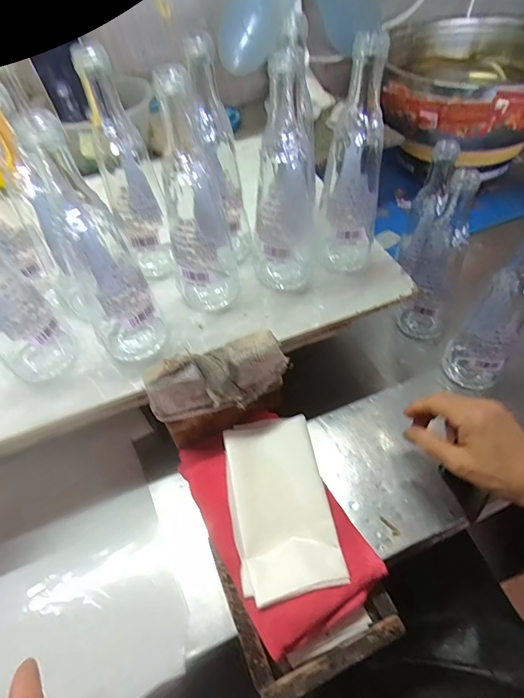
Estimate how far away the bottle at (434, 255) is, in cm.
47.4
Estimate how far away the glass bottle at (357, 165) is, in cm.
38.7
